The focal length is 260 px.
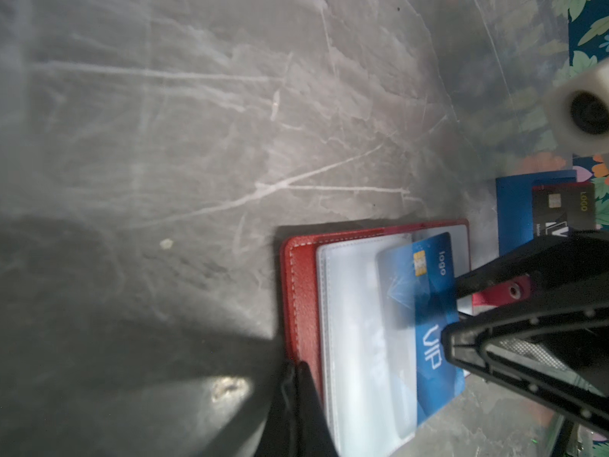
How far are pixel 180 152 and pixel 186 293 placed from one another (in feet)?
0.128

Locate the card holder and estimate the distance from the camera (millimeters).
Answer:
(302, 285), 96 millimeters

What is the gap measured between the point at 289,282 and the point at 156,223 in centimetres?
4.7

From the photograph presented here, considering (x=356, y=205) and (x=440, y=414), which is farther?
(x=440, y=414)

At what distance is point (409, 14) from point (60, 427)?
0.716 ft

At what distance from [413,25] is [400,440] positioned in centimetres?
21.2

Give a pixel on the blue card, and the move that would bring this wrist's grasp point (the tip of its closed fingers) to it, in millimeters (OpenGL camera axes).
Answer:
(433, 316), offset (71, 5, -45)

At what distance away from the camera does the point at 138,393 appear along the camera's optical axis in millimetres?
68

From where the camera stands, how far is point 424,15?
0.159 m

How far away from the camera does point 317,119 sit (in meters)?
0.106

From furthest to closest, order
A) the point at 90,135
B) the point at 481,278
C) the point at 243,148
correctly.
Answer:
1. the point at 481,278
2. the point at 243,148
3. the point at 90,135

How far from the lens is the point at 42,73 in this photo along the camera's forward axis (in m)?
0.058

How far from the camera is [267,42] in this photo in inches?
3.65

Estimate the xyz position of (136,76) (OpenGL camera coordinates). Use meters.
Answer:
(-0.046, 0.039, -0.069)

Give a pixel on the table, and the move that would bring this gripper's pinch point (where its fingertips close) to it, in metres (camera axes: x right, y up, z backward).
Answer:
(144,158), offset (-0.044, 0.068, 0.025)

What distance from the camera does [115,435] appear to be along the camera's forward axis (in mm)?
65

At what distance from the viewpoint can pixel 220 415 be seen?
3.17 inches

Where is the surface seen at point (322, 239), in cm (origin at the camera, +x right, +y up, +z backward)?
(0.7, -0.4, -10.2)

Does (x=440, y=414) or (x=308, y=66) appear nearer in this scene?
(x=308, y=66)

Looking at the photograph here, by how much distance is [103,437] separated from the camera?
0.208 feet
